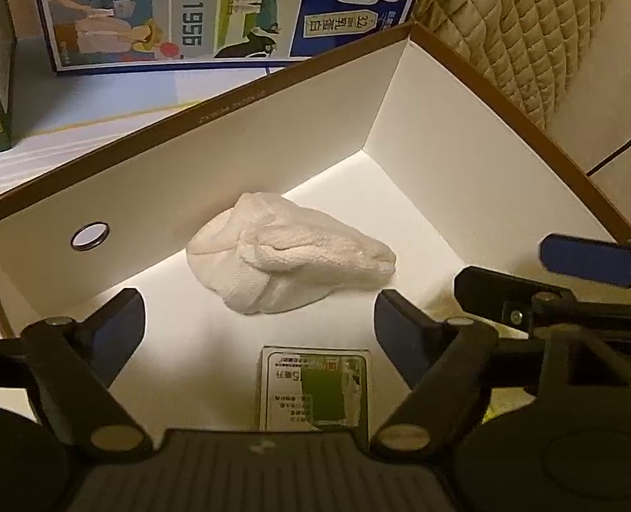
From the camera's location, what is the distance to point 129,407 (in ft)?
0.761

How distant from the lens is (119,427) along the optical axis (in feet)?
0.211

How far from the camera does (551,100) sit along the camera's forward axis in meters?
0.635

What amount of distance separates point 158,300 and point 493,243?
198 mm

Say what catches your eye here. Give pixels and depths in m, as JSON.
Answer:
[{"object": "white cloth", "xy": [288, 259], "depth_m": 0.213}, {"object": "brown box", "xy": [450, 156], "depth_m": 0.278}]

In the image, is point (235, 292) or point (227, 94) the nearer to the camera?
point (227, 94)

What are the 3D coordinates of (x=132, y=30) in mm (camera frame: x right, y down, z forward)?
(-125, -154, 295)

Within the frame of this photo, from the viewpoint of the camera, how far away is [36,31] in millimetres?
327

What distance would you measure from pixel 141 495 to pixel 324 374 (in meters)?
0.184

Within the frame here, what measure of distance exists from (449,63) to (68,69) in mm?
267

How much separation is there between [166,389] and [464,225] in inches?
7.84

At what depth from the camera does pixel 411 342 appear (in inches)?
4.64

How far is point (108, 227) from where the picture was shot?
20.9cm

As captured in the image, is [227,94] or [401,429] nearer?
[401,429]

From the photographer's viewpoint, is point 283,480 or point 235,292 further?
point 235,292

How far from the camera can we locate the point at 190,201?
9.36 inches

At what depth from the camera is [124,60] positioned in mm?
318

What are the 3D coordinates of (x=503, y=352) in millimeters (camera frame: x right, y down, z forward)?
(37, 20, 92)
